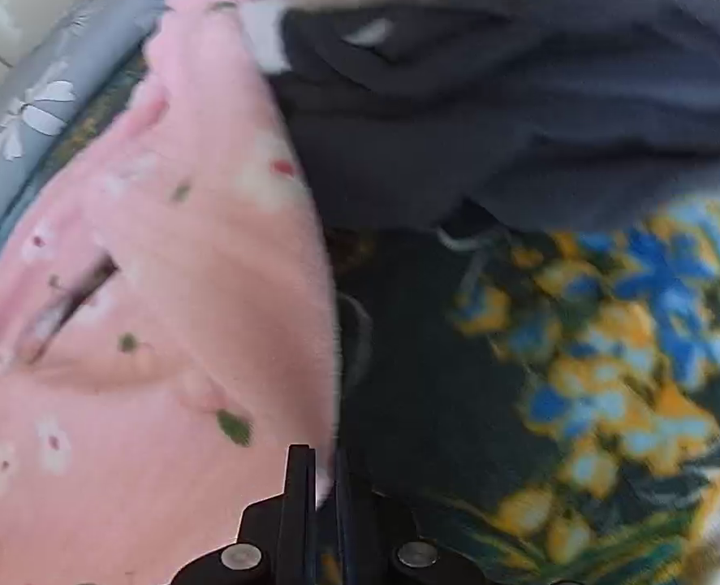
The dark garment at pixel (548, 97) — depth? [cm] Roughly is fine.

~14cm

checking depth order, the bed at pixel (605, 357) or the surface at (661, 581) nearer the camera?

The surface at (661, 581)

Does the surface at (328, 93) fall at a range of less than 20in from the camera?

Yes

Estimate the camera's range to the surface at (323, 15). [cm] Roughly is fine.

~18cm

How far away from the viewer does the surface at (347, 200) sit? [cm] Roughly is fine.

~19cm

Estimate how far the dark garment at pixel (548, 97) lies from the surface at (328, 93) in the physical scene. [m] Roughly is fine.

~0.09m

